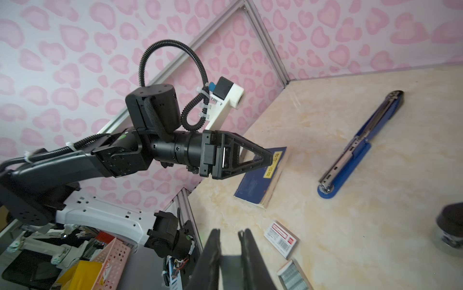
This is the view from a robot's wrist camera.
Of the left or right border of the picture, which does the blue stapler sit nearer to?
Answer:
right
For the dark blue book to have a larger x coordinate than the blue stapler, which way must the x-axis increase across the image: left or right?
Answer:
left
